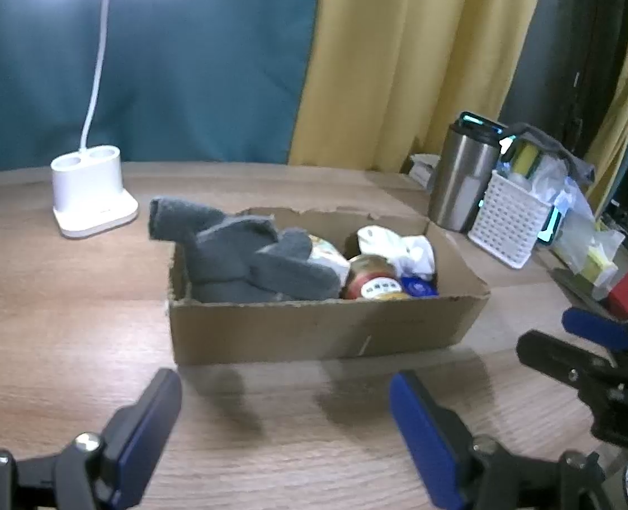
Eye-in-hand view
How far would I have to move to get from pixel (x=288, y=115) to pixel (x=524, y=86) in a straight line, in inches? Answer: It's about 30.6 in.
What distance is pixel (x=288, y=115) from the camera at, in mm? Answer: 545 mm or so.
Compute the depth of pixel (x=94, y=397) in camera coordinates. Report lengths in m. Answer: Estimated at 0.187 m.
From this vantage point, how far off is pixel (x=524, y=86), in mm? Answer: 804 mm or so.
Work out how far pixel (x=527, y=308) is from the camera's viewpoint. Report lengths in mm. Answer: That's 382 mm.
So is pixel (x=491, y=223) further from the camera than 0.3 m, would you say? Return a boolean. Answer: True
